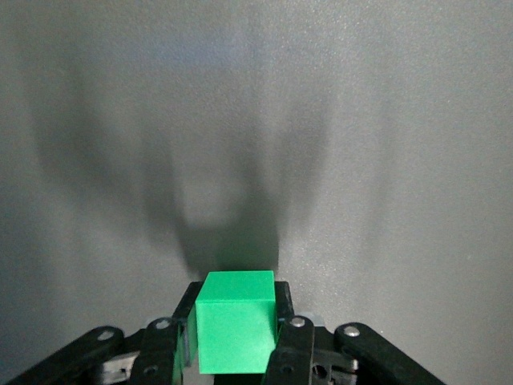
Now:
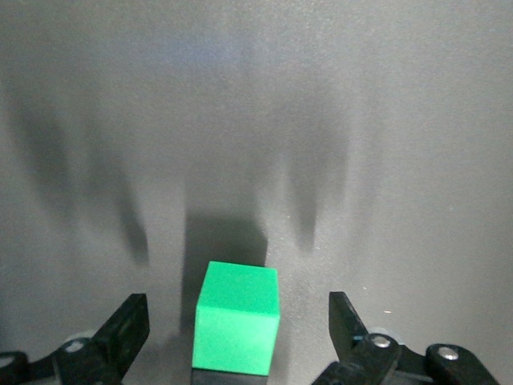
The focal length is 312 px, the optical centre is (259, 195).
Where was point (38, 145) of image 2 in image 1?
[69, 197]
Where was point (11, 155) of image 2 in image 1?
[45, 206]
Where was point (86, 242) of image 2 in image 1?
[112, 286]
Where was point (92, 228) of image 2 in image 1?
[118, 273]
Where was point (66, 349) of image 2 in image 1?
on the gripper
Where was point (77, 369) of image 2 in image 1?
on the gripper
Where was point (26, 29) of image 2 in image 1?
[63, 94]
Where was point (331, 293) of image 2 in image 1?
on the gripper
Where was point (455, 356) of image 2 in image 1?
on the gripper
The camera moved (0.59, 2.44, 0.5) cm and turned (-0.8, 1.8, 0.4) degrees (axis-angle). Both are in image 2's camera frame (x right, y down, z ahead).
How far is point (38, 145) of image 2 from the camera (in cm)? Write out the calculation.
Same point in image 1: (69, 197)
Lens distortion: small
Without the rotation = (69, 197) rotated by (0.8, -1.8, -0.4) degrees = (55, 194)
Parallax in y = 194 − 145 = 49 px
Pixels from centre = 194 − 195 = -1 px
Depth = (focal length × move down − pixels from centre × move ahead) ÷ parallax = (312 × 2.44 − (-1) × 0.5) ÷ 49 = (761.28 − (-0.5)) ÷ 49 = 761.78 ÷ 49 = 15.5 cm
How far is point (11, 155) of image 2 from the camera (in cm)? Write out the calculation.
Same point in image 1: (45, 206)
Lens distortion: small
Without the rotation = (45, 206) rotated by (0.8, -1.8, -0.4) degrees = (30, 203)
Parallax in y = 203 − 155 = 48 px
Pixels from centre = 203 − 195 = 8 px
Depth = (focal length × move down − pixels from centre × move ahead) ÷ parallax = (312 × 2.44 − 8 × 0.5) ÷ 48 = (761.28 − 4) ÷ 48 = 757.28 ÷ 48 = 15.8 cm
